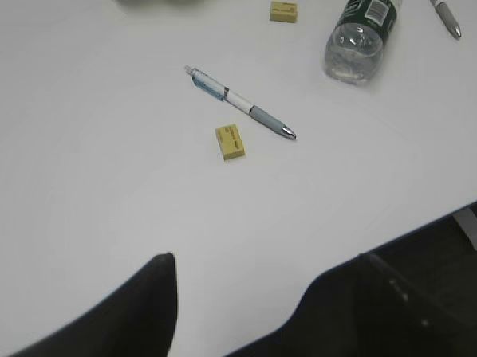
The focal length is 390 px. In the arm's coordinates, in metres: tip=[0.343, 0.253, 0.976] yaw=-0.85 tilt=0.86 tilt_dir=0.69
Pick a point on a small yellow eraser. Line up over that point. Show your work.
Small yellow eraser: at (227, 135)
Spot straight below the gripper: (248, 345)
Error right in the image ≈ -0.024 m
Error up in the image ≈ 0.188 m
Image right, in the arm's axes = (cos(yaw), sin(yaw)) = (cos(-0.85), sin(-0.85)) = (0.660, -0.751)
Image up, in the arm's axes = (-sin(yaw), cos(yaw)) = (0.751, 0.660)
Move = error right * image right + error up * image up = -0.024 * (0.660, -0.751) + 0.188 * (0.751, 0.660) = (0.125, 0.142) m
New position = tip + move = (0.343, 0.253) + (0.125, 0.142) = (0.468, 0.395) m
Distance to move = sqrt(0.125^2 + 0.142^2) = 0.189 m
Already lined up (within 0.02 m)? 0.189 >= 0.02, so no
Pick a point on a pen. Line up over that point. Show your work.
Pen: at (203, 81)
Spot straight below the gripper: (248, 345)
Error right in the image ≈ -0.053 m
Error up in the image ≈ 0.259 m
Image right, in the arm's axes = (cos(yaw), sin(yaw)) = (cos(-0.85), sin(-0.85)) = (0.660, -0.751)
Image up, in the arm's axes = (-sin(yaw), cos(yaw)) = (0.751, 0.660)
Move = error right * image right + error up * image up = -0.053 * (0.660, -0.751) + 0.259 * (0.751, 0.660) = (0.160, 0.211) m
New position = tip + move = (0.343, 0.253) + (0.160, 0.211) = (0.503, 0.464) m
Distance to move = sqrt(0.160^2 + 0.211^2) = 0.265 m
Already lined up (within 0.02 m)? 0.265 >= 0.02, so no
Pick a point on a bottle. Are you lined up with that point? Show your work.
Bottle: at (355, 47)
Spot straight below the gripper: (248, 345)
Error right in the image ≈ 0.101 m
Error up in the image ≈ 0.274 m
Image right, in the arm's axes = (cos(yaw), sin(yaw)) = (cos(-0.85), sin(-0.85)) = (0.660, -0.751)
Image up, in the arm's axes = (-sin(yaw), cos(yaw)) = (0.751, 0.660)
Move = error right * image right + error up * image up = 0.101 * (0.660, -0.751) + 0.274 * (0.751, 0.660) = (0.272, 0.105) m
New position = tip + move = (0.343, 0.253) + (0.272, 0.105) = (0.615, 0.358) m
Distance to move = sqrt(0.272^2 + 0.105^2) = 0.292 m
Lined up (within 0.02 m)? 0.292 >= 0.02, so no
